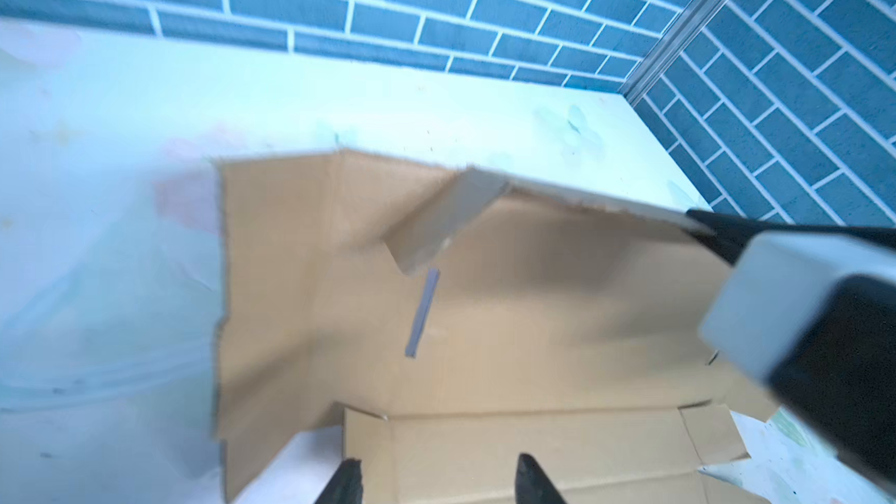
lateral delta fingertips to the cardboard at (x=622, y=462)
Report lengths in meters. Right by 0.142 m
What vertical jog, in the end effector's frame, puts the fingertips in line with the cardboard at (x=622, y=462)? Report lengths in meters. Down by 0.147 m
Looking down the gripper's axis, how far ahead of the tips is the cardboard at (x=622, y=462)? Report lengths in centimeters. 10.8 cm
